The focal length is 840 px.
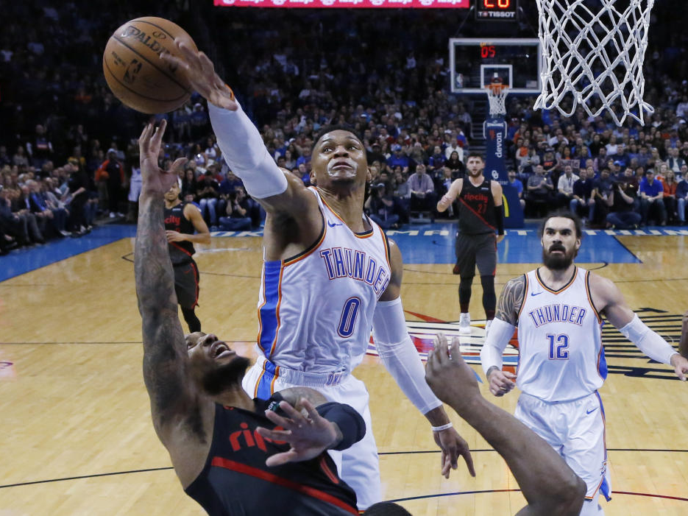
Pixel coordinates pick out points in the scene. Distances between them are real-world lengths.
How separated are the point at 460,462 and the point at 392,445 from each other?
1.86 feet

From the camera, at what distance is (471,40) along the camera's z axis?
669 inches

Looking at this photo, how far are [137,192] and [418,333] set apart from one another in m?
12.4

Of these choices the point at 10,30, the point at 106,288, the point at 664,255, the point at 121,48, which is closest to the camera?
the point at 121,48

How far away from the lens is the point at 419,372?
3.61 m

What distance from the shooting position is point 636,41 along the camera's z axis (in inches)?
386

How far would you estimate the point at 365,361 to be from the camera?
7.68 metres

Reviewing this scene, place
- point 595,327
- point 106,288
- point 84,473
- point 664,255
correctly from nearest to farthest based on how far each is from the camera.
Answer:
point 595,327, point 84,473, point 106,288, point 664,255

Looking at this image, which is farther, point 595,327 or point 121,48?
point 595,327

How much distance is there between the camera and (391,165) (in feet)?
61.8

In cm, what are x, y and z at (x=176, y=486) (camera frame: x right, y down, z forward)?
(-100, 136, 500)

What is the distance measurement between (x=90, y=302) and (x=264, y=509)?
902 centimetres

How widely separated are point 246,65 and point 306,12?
118 inches

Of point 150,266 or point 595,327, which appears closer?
point 150,266

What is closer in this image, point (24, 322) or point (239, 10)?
point (24, 322)

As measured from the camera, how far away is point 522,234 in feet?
54.6

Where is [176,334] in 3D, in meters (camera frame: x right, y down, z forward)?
(-0.45, 0.21, 2.27)

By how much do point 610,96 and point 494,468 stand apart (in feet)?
19.3

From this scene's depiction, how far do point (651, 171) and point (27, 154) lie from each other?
14.4 m

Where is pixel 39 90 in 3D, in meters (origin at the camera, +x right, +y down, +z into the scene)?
(-8.07, -4.45, 22.19)

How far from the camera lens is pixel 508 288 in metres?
4.58

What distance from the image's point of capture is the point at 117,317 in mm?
9669

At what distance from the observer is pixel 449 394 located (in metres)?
1.69
